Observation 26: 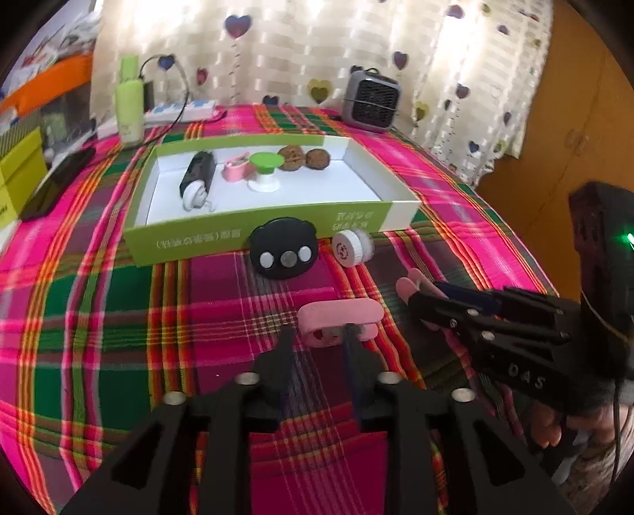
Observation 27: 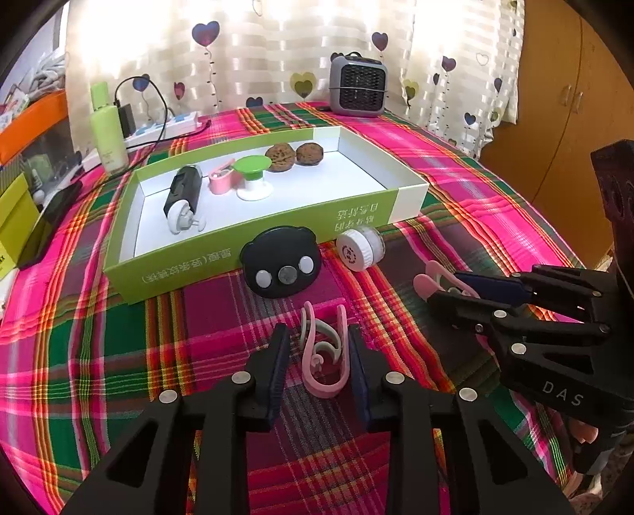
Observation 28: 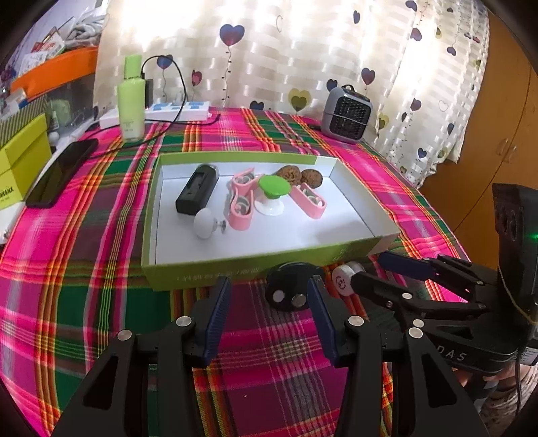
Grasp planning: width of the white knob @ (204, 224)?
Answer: roughly 0.022 m
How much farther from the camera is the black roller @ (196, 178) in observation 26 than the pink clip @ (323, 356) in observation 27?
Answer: 0.067 m
